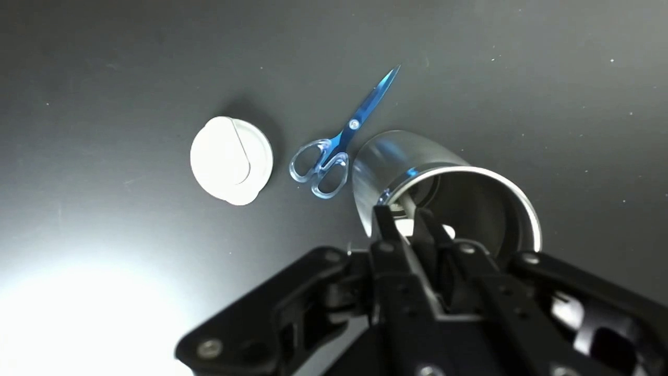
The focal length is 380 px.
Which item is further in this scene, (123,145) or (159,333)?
(159,333)

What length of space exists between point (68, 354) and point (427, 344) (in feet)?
1.830

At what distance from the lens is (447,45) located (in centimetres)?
39.4

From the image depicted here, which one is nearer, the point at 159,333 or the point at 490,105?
the point at 490,105

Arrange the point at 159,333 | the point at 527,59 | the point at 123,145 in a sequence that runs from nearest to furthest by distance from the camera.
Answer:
the point at 527,59 → the point at 123,145 → the point at 159,333

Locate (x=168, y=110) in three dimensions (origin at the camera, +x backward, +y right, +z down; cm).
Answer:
(-41.2, -18.0, -8.5)

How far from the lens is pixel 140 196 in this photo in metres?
0.432

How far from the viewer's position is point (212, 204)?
43.2 cm

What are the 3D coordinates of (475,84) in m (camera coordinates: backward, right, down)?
(-0.401, 0.146, -0.110)

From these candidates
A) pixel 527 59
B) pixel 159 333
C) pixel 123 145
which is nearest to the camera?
pixel 527 59

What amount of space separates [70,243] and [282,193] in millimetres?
256

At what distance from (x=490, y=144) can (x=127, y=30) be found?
400 millimetres

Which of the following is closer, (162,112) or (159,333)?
(162,112)

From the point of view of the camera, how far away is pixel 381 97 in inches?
15.88

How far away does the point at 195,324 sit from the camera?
1.520ft

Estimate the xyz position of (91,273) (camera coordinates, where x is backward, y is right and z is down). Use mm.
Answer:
(-453, -290, 99)

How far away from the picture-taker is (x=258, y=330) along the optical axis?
0.290 ft

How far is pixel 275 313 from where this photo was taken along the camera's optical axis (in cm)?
9.4

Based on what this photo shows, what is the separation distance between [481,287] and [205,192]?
37.9cm

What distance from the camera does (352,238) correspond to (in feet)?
1.436

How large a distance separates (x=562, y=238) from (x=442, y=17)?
0.279m

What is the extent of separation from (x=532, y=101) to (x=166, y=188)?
1.341ft

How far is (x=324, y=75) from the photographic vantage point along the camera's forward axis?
0.402 m
